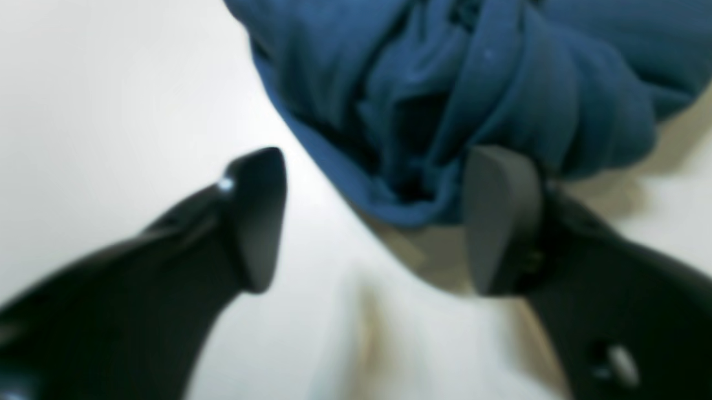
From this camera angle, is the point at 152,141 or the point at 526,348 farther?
the point at 152,141

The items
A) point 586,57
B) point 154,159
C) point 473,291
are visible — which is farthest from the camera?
point 154,159

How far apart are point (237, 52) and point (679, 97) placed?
0.199 m

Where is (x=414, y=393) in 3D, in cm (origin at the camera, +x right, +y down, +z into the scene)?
(2.2, 7.2, 13.1)

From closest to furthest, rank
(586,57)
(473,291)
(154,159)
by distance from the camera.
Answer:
1. (586,57)
2. (473,291)
3. (154,159)

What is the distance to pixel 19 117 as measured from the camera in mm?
216

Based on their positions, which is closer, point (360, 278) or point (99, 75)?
point (360, 278)

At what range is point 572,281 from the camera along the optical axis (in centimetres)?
7.1

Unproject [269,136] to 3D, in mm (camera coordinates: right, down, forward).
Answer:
(-43, -31, 177)

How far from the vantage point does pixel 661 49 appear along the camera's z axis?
0.101 m

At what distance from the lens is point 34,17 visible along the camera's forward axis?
0.241 meters

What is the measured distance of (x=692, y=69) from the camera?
3.97 inches

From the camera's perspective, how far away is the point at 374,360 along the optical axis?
0.137 meters

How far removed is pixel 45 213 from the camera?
7.56 inches

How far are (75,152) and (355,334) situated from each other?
0.595 ft

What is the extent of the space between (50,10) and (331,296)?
27.0cm

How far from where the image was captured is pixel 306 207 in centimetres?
16.2

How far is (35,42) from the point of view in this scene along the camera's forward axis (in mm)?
234

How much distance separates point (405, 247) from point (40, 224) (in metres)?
0.189

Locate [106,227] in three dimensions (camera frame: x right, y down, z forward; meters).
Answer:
(-0.123, 0.013, 0.182)

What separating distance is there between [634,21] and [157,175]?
0.209m

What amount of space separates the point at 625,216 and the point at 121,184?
0.762 feet
